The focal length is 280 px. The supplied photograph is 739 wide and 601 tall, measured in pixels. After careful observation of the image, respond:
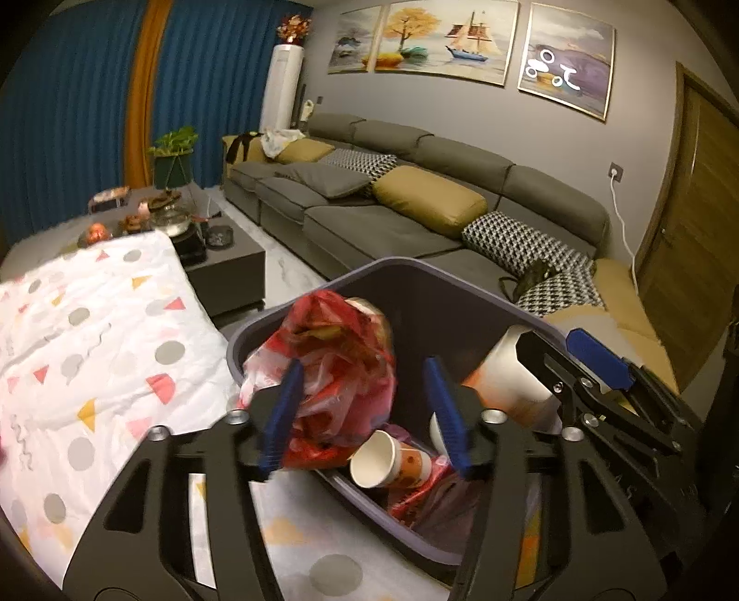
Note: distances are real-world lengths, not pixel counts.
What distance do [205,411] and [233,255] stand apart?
0.746 m

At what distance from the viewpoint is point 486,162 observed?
55.30 inches

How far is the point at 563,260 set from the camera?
3.247ft

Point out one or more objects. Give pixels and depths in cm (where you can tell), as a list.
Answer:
- red plastic wrapper (333, 365): 12.1 cm
- patterned white cloth (93, 333)
- dark bin (415, 287): 31.8 cm

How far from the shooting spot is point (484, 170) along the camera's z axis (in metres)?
1.419

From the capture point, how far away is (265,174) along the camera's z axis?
5.872 feet

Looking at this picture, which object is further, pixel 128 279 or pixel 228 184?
pixel 228 184

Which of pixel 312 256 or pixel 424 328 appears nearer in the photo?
pixel 424 328

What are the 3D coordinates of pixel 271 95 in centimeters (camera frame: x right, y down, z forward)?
(-101.5, -214.6, 234.8)

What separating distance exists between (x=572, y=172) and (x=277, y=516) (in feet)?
6.107

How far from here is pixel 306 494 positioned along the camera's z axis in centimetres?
14.6

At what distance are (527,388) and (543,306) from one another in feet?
2.104

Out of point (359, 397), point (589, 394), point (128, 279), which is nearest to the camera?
point (589, 394)

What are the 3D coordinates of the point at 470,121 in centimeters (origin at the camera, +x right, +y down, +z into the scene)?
(70.4, -117.0, 154.9)

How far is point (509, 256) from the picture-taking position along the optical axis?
1.136 m

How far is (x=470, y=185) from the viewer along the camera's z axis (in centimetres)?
153.0

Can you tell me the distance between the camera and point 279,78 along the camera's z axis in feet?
7.317

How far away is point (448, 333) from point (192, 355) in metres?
0.268
